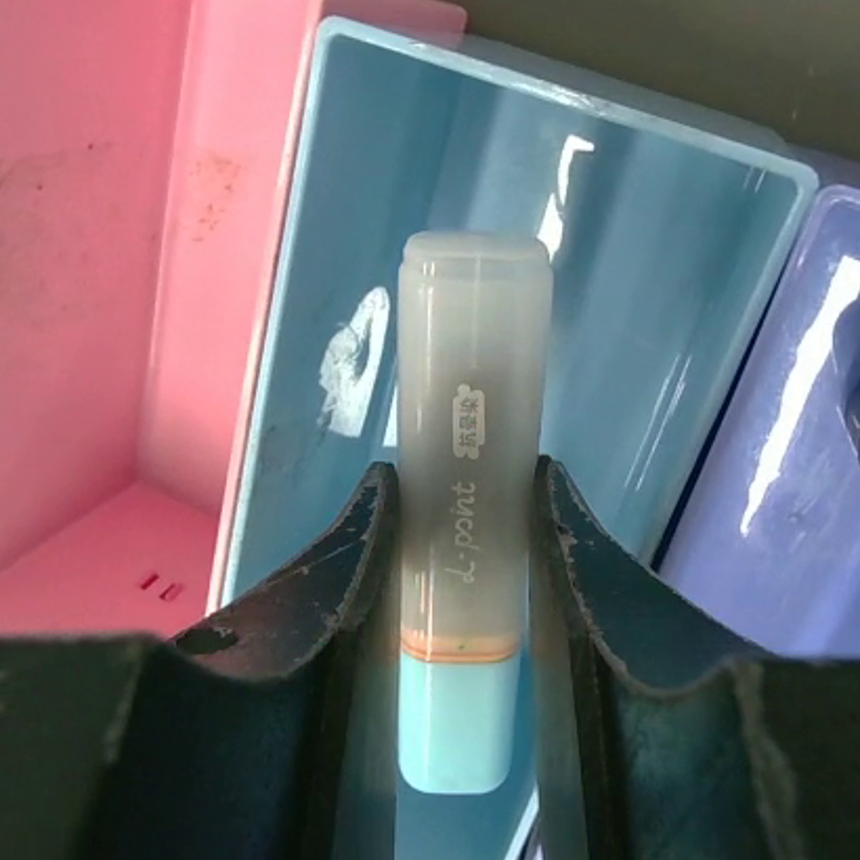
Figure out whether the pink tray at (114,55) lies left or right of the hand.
Left, no doubt.

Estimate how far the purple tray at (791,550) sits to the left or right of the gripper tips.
Looks like 76mm to the right.

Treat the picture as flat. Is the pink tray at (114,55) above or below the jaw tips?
The pink tray at (114,55) appears above the jaw tips in the picture.

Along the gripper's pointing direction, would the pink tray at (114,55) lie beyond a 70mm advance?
yes

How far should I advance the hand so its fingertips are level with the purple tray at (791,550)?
Looks like 14mm.

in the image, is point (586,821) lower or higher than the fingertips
In the image, point (586,821) appears lower than the fingertips.

